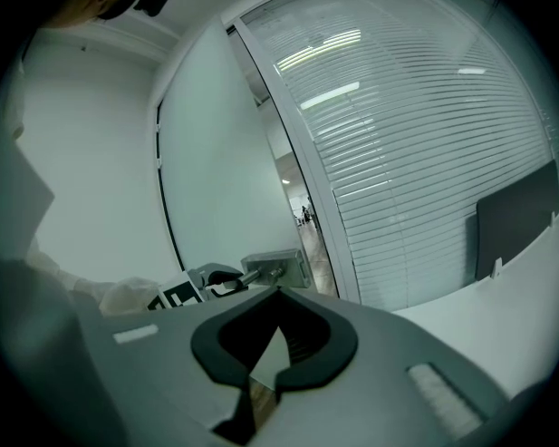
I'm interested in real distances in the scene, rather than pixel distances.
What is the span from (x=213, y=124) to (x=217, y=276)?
603 millimetres

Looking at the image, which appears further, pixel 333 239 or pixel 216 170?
pixel 216 170

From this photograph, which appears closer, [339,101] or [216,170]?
[339,101]

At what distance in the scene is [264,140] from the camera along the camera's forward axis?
40.4 centimetres

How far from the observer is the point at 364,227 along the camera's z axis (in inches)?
12.77

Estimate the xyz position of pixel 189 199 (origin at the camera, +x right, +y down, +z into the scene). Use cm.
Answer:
(-44.6, -11.6, 60.3)

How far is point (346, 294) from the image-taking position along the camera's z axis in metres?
0.34

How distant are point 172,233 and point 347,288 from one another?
94.3 centimetres

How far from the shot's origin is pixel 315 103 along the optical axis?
0.31 m

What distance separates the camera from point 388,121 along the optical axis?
0.25 meters

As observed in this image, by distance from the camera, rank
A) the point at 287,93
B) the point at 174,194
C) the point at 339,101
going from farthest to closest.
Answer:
the point at 174,194
the point at 287,93
the point at 339,101

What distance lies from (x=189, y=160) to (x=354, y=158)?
0.71 metres

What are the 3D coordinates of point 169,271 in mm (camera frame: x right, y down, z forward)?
(-721, 319, 732)

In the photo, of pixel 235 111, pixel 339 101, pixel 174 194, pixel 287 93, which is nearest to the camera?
pixel 339 101

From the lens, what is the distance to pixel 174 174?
2.115ft

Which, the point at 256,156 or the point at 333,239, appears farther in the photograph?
the point at 256,156

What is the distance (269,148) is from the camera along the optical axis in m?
0.40

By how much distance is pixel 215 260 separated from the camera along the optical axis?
584mm

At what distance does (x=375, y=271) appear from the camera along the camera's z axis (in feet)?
1.07

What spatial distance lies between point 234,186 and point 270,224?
0.20 m

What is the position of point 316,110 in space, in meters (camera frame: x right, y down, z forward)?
(0.105, -0.318, 0.310)

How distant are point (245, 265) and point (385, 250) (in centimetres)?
37.0

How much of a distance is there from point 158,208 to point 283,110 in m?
0.93
